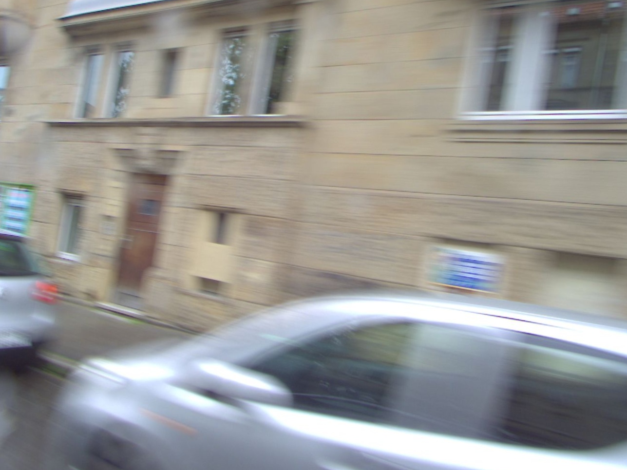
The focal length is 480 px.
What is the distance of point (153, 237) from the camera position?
834cm

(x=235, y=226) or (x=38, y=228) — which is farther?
(x=38, y=228)

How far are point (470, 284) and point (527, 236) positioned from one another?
32.1 inches

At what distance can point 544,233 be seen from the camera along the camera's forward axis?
5.64 meters

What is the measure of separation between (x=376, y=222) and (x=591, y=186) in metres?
2.39

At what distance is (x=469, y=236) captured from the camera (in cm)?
595

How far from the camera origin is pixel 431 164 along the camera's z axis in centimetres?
633

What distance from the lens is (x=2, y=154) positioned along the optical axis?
1050 centimetres

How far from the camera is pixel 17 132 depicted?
1029 cm

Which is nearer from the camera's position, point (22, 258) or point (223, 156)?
point (22, 258)

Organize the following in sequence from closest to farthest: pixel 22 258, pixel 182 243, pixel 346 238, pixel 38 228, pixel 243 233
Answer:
1. pixel 22 258
2. pixel 346 238
3. pixel 243 233
4. pixel 182 243
5. pixel 38 228

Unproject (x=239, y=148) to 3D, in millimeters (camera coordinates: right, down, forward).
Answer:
(-1156, -1280, 7415)

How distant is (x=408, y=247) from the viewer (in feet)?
20.5

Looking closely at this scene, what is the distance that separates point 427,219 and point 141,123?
5.26 meters

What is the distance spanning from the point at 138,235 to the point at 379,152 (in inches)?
182

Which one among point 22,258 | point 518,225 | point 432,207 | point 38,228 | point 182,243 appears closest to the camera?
point 22,258

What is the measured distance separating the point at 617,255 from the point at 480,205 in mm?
1444

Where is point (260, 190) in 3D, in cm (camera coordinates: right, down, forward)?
(-80, -64, 718)

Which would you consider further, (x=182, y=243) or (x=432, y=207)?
(x=182, y=243)

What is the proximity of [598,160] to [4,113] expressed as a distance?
11615 millimetres

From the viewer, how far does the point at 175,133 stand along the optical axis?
26.4 ft

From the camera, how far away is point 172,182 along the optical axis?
8.17 meters

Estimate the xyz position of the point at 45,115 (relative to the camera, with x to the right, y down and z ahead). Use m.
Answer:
(-5.78, -2.49, 9.97)
